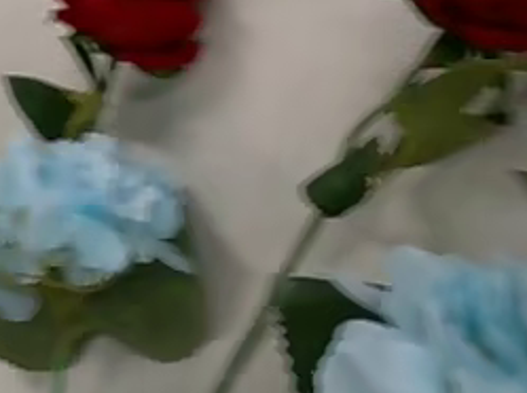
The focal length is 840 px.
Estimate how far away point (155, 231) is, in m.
0.413
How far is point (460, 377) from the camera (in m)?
0.229
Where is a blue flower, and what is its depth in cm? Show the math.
Pixel: (92, 210)
Opposite edges: (50, 144), (63, 283)
Apparent span = sqrt((63 - 50)^2 + (283 - 144)^2) = 140 px
Real span ≈ 7.4 cm
Distance = focal length * real span / apparent span = 840 * 7.4 / 140 = 44.4 cm
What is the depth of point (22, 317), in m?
0.506
